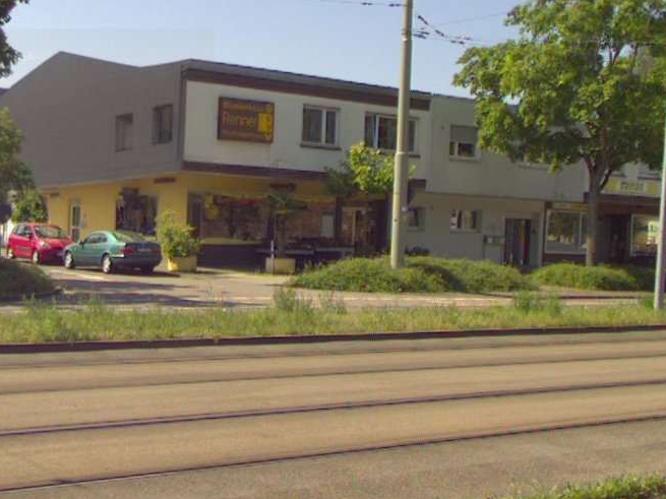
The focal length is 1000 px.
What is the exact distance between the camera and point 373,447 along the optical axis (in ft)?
24.1

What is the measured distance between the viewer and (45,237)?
117ft

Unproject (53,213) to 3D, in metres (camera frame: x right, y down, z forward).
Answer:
(-12.61, -1.59, 44.21)

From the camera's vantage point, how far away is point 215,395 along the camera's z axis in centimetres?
898

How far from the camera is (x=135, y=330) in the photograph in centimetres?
1245

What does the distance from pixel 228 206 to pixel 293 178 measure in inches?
295

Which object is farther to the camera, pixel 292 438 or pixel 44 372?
pixel 44 372

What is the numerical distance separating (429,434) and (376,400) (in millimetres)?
1457

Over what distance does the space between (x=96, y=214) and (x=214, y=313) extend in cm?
2850

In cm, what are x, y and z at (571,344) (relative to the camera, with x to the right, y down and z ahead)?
(329, 130, 1546)

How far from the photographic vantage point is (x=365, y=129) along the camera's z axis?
4022 cm

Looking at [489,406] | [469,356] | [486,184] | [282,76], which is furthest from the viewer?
[486,184]

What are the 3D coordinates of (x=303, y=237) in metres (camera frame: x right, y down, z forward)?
(-1.20, -0.47, 39.19)

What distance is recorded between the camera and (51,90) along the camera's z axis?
40.1 meters

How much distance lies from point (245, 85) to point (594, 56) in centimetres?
1284

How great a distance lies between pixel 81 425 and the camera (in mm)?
7330

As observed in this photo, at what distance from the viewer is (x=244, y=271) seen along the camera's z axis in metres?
30.7

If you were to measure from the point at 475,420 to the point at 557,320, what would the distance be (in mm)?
9848

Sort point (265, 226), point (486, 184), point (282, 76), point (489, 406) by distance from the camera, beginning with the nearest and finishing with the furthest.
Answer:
1. point (489, 406)
2. point (282, 76)
3. point (265, 226)
4. point (486, 184)

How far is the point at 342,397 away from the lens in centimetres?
941

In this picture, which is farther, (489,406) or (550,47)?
(550,47)

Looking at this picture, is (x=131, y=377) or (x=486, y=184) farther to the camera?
(x=486, y=184)

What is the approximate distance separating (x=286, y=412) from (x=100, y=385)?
1.83m
